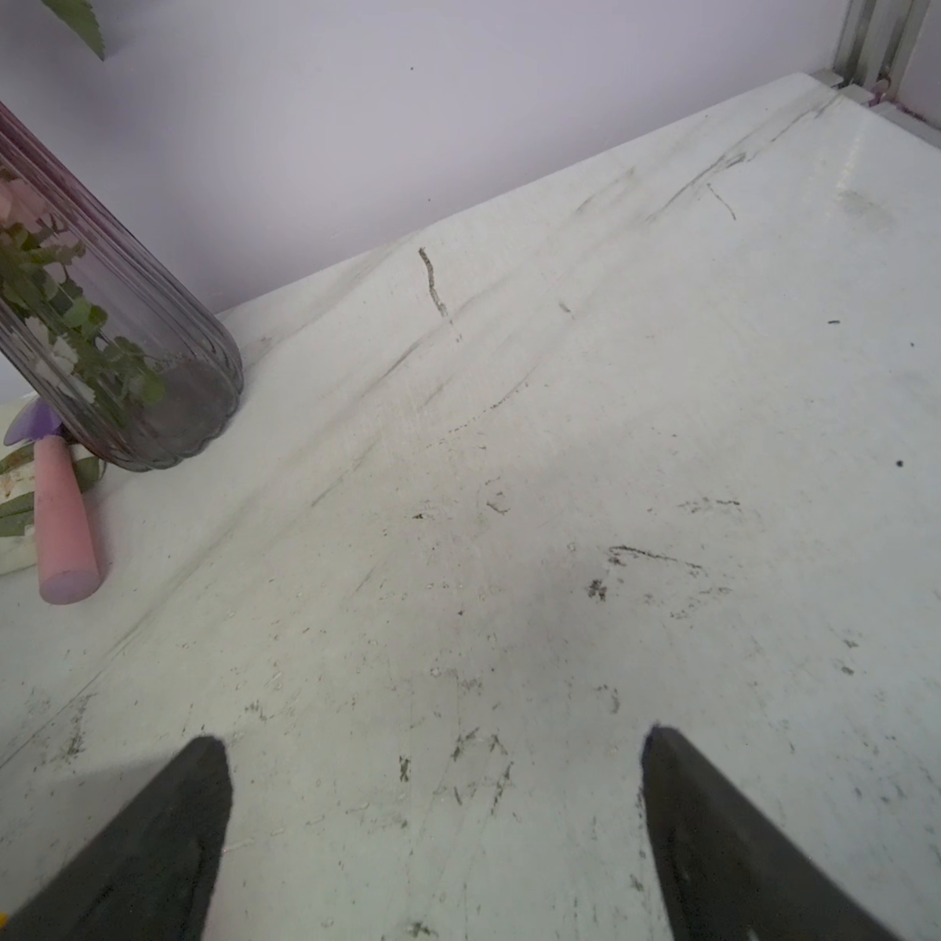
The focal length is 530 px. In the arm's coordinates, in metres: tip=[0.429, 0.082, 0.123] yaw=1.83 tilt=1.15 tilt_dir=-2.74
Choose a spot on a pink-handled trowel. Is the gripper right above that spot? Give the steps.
Pink-handled trowel: pixel (63, 530)
Spot straight below the gripper: (519, 820)
Gap right in the picture ≈ -0.222 m
Gap up in the picture ≈ 0.124 m
Picture right, in the arm's axes = (cos(yaw), sin(yaw)) = (cos(1.83), sin(1.83)) = (-0.256, 0.967)
Picture up, in the arm's axes = (-sin(yaw), cos(yaw)) = (-0.967, -0.256)
Move = gap right · picture right + gap up · picture up = -0.222 · (-0.256, 0.967) + 0.124 · (-0.967, -0.256) = (-0.063, -0.246) m
Target = tip + move = (0.429, 0.082) + (-0.063, -0.246) = (0.366, -0.164) m
Length of the move = √((-0.063)² + (-0.246)²) = 0.254 m
Lined up (within 0.02 m)? 0.254 ≥ 0.02, so no
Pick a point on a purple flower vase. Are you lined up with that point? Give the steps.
Purple flower vase: pixel (74, 326)
Spot straight below the gripper: (519, 820)
Gap right in the picture ≈ -0.174 m
Gap up in the picture ≈ 0.182 m
Picture right, in the arm's axes = (cos(yaw), sin(yaw)) = (cos(1.83), sin(1.83)) = (-0.256, 0.967)
Picture up, in the arm's axes = (-sin(yaw), cos(yaw)) = (-0.967, -0.256)
Move = gap right · picture right + gap up · picture up = -0.174 · (-0.256, 0.967) + 0.182 · (-0.967, -0.256) = (-0.131, -0.215) m
Target = tip + move = (0.429, 0.082) + (-0.131, -0.215) = (0.298, -0.133) m
Length of the move = √((-0.131)² + (-0.215)²) = 0.252 m
Lined up (within 0.02 m)? 0.252 ≥ 0.02, so no
